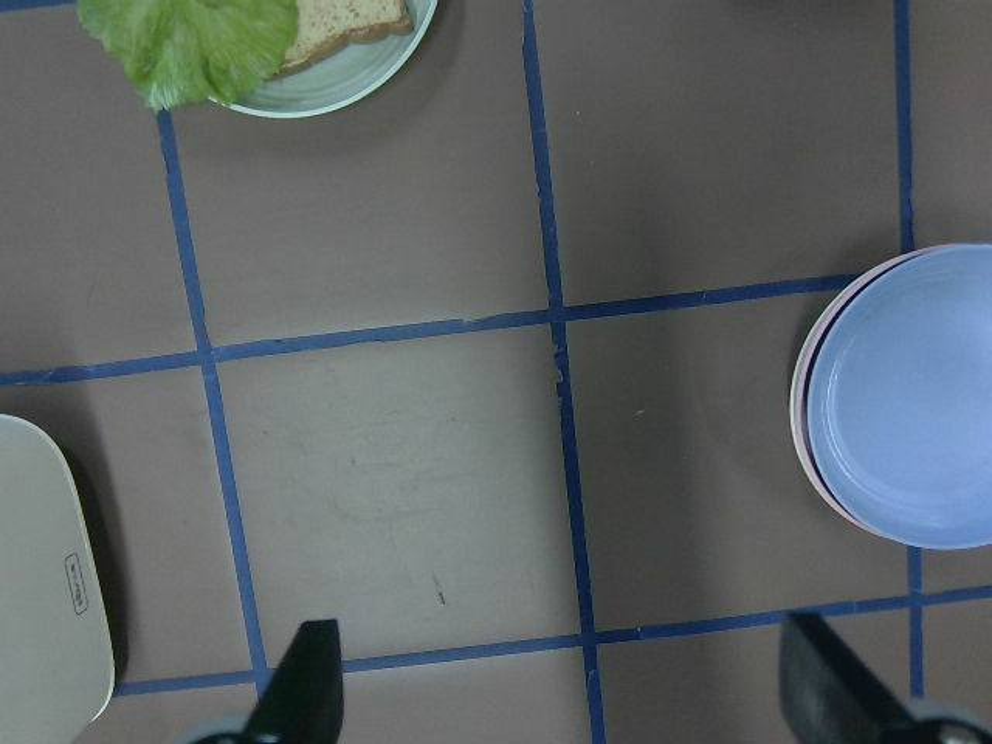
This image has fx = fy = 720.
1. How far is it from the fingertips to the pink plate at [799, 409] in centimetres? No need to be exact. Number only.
37
